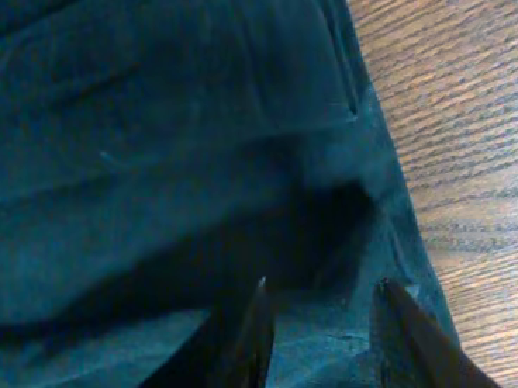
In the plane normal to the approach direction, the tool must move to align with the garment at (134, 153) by 61 mm to the left and 3 mm up.
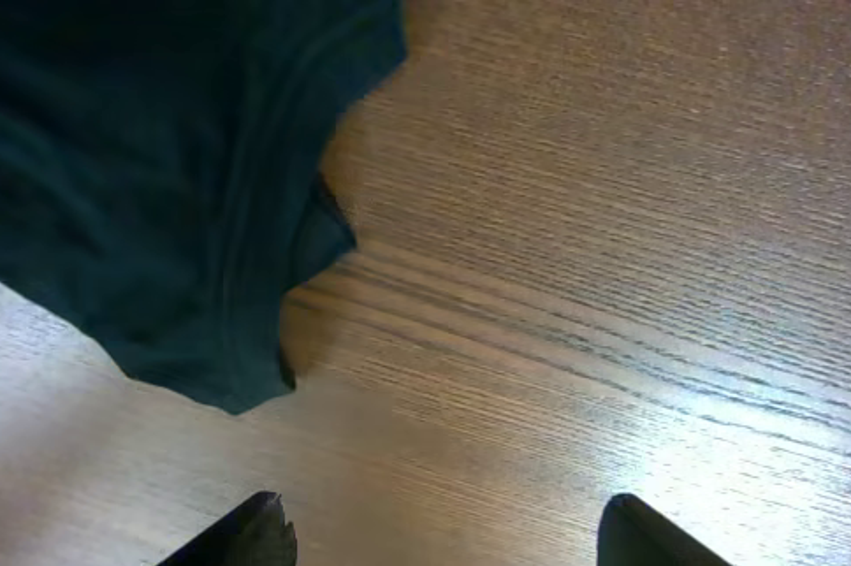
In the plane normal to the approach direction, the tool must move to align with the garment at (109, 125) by 129 mm to the left and 47 mm up.
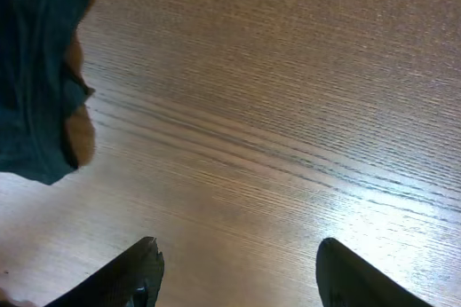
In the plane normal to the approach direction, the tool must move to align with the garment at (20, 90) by 176 mm to the left and 18 mm up.
